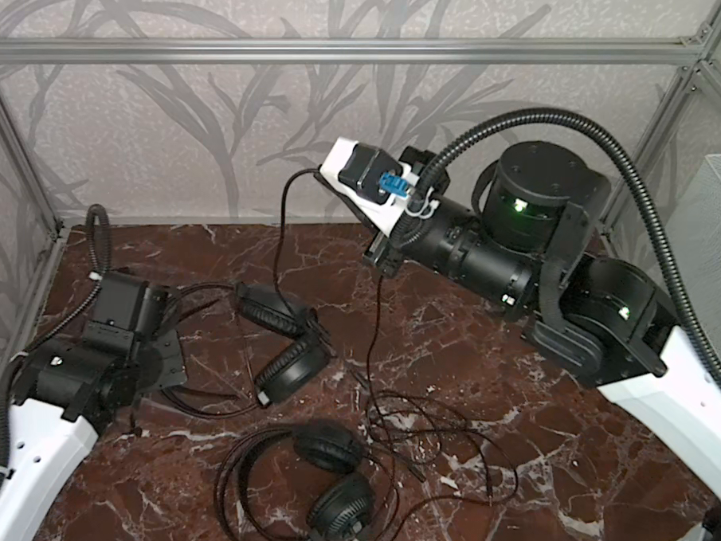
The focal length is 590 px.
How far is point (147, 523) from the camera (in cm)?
85.1
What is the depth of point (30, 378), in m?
0.496
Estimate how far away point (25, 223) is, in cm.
119.3
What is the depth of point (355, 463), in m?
0.843
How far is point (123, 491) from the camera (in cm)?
88.0
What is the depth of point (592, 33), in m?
0.973
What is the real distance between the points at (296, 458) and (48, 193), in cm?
75.1
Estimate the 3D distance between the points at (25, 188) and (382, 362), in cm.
76.9
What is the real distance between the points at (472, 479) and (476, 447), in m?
0.051
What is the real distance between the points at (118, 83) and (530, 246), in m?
0.858
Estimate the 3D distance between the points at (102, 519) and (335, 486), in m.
0.351
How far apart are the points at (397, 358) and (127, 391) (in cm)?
59.9
